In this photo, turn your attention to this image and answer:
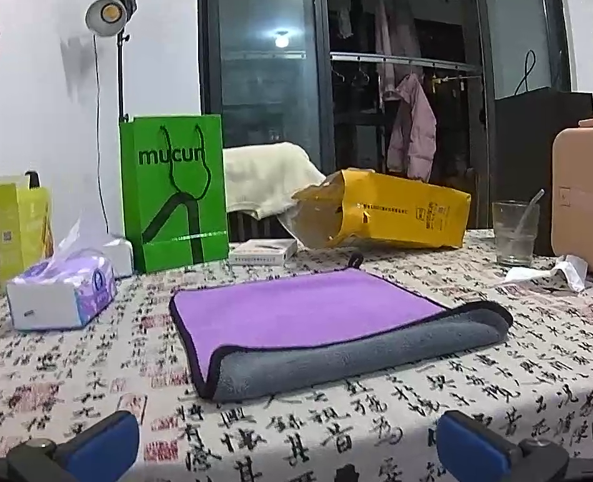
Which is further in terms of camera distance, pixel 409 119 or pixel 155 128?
pixel 409 119

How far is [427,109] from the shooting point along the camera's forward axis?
296.6 centimetres

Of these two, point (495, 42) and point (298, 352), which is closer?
point (298, 352)

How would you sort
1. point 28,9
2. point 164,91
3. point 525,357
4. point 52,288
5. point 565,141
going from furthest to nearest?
point 164,91 > point 28,9 > point 565,141 > point 52,288 > point 525,357

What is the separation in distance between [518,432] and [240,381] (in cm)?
21.0

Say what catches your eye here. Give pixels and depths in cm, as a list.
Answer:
- tissue box (60, 290): 47.4 cm
- table (354, 446): 26.8 cm

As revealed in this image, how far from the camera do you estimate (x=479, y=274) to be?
0.673 meters

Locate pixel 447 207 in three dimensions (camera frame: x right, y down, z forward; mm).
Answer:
(285, -68, 856)

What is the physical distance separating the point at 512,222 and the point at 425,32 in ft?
11.859

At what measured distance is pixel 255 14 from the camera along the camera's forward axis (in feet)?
7.557

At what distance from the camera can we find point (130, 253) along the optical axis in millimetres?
736

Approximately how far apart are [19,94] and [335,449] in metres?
1.521

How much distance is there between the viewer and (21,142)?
1.319 meters

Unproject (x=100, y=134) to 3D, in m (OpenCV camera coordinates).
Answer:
(-0.868, -0.499, 1.936)

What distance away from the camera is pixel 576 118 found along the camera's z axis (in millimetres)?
741

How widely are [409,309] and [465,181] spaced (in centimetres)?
398.4

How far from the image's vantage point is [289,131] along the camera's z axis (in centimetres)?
245.7

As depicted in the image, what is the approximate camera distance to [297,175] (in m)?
1.748
